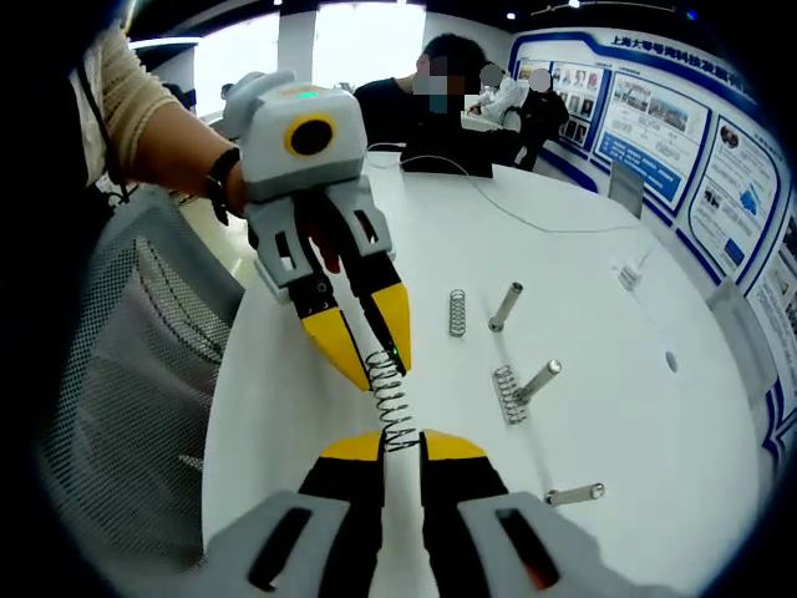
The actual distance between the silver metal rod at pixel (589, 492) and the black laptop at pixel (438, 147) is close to 62.2 centimetres.
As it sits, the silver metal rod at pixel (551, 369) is 5.7 centimetres tall.
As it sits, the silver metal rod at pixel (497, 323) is 5.5 centimetres tall.
